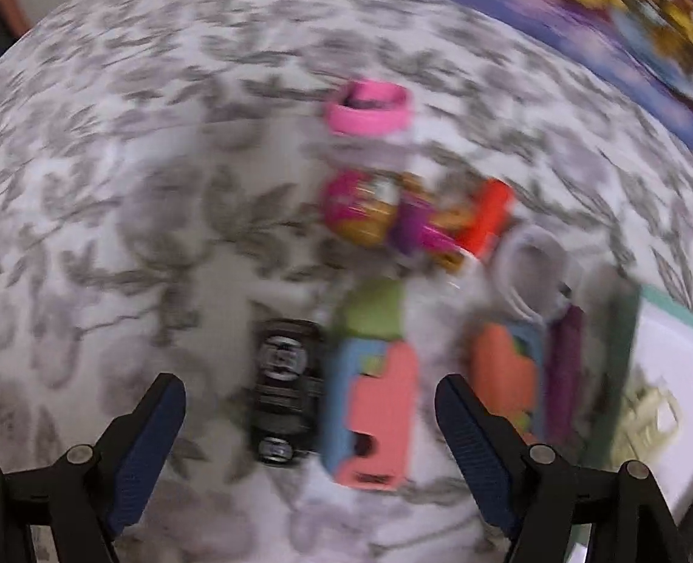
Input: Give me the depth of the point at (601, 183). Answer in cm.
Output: 22.8 cm
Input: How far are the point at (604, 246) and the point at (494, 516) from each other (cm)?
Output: 21.9 cm
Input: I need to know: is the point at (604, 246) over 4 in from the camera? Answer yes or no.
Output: Yes
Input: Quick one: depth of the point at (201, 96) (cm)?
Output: 24.4 cm
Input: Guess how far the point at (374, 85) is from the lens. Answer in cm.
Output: 23.3 cm
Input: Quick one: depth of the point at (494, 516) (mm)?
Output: 69 mm
